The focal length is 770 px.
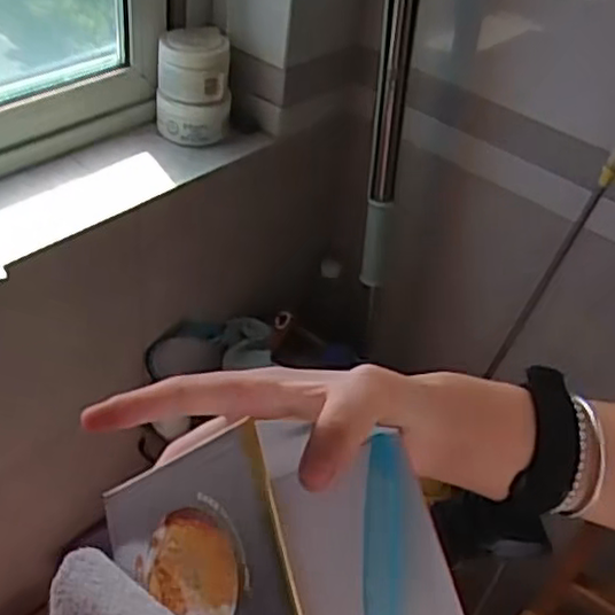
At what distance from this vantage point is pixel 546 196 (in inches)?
37.59

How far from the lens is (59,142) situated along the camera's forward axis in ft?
3.01

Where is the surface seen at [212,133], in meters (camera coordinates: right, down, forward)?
(-0.121, -0.222, 0.975)

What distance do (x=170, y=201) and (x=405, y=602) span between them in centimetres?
68.0

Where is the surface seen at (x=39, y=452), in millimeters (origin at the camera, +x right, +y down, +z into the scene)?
(-357, 194, 1001)

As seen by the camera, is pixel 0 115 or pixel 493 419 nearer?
pixel 493 419

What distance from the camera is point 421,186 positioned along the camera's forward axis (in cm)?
103.0

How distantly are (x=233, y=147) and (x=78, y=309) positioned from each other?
0.947ft

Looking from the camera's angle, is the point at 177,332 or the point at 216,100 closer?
the point at 216,100

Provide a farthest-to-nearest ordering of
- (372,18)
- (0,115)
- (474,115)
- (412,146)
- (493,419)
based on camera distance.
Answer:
(372,18)
(412,146)
(474,115)
(0,115)
(493,419)

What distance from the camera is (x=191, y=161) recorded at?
956 millimetres

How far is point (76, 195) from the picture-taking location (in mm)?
889

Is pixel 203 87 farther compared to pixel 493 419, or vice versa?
pixel 203 87

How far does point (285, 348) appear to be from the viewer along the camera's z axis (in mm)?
1148

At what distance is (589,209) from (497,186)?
13.4 centimetres

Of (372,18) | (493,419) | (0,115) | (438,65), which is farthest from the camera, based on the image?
(438,65)

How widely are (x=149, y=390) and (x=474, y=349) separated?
2.807 ft

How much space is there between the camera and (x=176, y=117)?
95.7 centimetres

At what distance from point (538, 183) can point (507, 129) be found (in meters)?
0.08

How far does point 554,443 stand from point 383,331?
754 millimetres

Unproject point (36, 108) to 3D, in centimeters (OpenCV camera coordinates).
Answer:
(-31.8, -23.4, 88.3)

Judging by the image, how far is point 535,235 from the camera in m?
0.99

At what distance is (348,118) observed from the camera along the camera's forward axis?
1.07m
